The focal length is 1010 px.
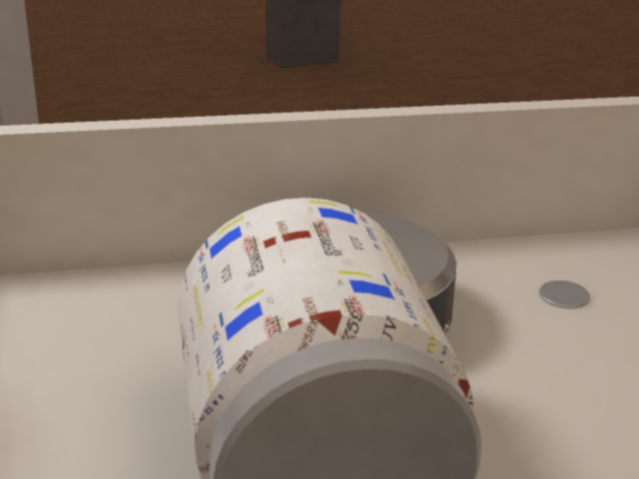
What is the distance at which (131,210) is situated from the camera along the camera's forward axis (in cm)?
48.7

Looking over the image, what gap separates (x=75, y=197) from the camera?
1.571 ft

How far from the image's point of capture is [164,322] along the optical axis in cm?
45.5

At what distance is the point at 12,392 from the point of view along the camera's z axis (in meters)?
0.408

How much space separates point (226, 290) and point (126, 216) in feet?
0.564

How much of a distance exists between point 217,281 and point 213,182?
0.511ft

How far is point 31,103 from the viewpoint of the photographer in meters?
1.944

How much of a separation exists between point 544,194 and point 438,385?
0.260 meters

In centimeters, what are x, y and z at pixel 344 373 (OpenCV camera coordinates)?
(0.7, 3.7, 28.1)

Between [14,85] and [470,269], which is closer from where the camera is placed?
[470,269]

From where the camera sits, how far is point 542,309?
18.52 inches

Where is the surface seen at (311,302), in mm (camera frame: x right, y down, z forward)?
(-3, 19, 303)

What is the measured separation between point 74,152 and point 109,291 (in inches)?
2.64

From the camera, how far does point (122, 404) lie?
40.2cm

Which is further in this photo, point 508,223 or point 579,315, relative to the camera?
point 508,223

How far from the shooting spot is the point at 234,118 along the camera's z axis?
0.483 metres

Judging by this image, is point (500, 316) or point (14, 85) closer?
point (500, 316)
